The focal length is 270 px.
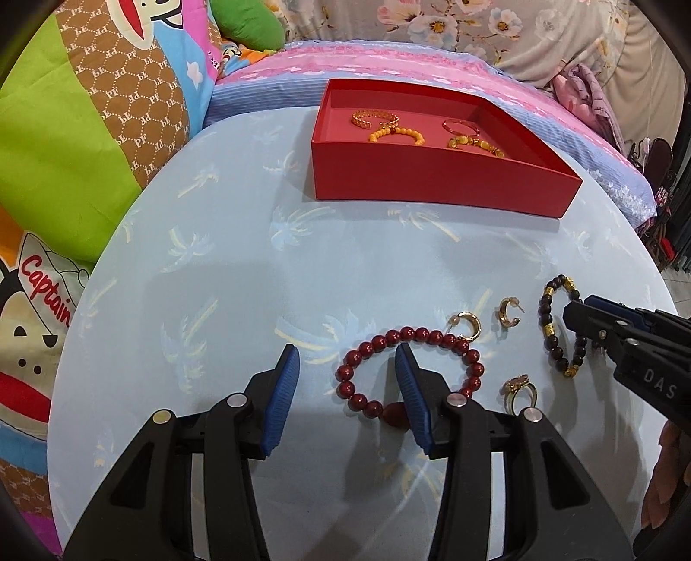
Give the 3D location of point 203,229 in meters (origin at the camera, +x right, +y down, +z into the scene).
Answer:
(-0.107, -0.038, 0.178)

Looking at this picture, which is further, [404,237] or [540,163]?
[540,163]

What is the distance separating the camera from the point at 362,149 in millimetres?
158

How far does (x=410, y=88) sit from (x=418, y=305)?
335 millimetres

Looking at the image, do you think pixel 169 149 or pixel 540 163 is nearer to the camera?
pixel 540 163

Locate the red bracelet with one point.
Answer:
(394, 415)

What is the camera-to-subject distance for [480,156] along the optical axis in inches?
6.13

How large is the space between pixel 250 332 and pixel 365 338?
6.0 centimetres

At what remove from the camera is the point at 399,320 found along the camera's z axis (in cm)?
13.9

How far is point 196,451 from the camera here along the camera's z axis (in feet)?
0.20

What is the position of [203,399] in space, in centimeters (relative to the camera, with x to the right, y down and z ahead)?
(-7.1, 6.0, 11.0)

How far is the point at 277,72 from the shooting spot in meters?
0.39

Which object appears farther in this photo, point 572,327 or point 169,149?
point 169,149

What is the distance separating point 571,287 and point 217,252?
25.9 cm

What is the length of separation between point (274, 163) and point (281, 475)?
24.6 cm

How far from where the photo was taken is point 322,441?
102mm

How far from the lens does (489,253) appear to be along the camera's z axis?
0.550ft

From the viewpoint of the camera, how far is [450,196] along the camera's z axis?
0.19 m
